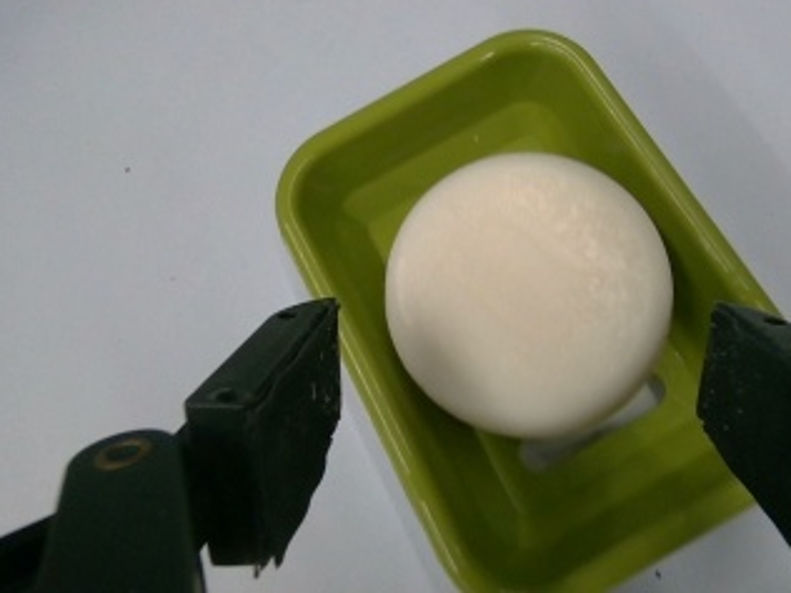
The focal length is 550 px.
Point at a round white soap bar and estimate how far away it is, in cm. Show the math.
Location: (529, 291)
Edge pixels: (407, 368), (658, 233)
Size in the image = sqrt((658 - 407)^2 + (368 - 233)^2) = 285 px
Physical size: about 6.4 cm
Distance = focal length * physical size / size in the image = 550 * 6.4 / 285 = 12.4 cm
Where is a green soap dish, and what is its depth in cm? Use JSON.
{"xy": [439, 143], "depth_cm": 15.8}
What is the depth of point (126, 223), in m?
0.185
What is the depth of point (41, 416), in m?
0.172
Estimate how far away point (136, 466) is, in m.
0.060
